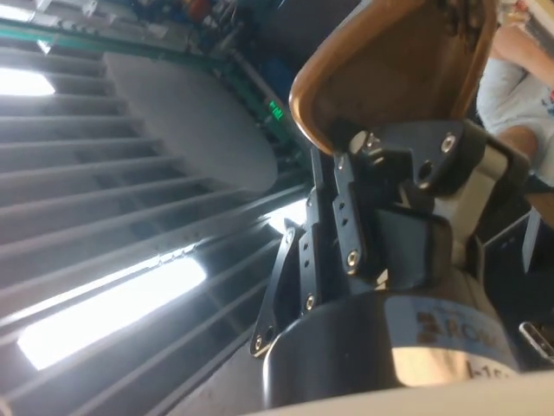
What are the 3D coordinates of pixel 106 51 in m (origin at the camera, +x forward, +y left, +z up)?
(3.507, 1.143, 1.093)

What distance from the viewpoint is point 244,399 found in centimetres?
253.8

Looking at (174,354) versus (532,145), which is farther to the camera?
(174,354)

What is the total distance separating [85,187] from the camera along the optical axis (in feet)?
9.052

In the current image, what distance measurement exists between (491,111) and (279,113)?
2.907m

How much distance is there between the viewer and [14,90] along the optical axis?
9.304ft

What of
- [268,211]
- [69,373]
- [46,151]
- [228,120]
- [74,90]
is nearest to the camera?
[69,373]

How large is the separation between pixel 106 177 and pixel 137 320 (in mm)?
996

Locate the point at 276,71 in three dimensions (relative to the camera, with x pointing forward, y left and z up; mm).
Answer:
(4605, 21, 1270)

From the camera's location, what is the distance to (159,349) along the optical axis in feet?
7.896

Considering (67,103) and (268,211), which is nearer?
(67,103)

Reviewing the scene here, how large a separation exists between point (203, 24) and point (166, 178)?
5.881 ft

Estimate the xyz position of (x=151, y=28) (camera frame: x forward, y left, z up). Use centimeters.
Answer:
(399.4, 95.7, 142.1)

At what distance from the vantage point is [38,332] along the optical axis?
1886mm

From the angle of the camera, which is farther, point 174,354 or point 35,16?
point 35,16

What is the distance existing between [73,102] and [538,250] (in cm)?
295.6

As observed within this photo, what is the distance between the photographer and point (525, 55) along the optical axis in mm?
1556

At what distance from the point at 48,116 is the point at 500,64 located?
2362 mm

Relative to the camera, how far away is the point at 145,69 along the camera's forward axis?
3726mm

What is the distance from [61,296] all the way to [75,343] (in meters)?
0.190

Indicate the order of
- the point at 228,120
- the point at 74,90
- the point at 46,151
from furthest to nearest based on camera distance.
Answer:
the point at 228,120
the point at 74,90
the point at 46,151

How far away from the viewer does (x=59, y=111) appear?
3125mm

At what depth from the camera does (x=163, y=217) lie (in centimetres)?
295.7
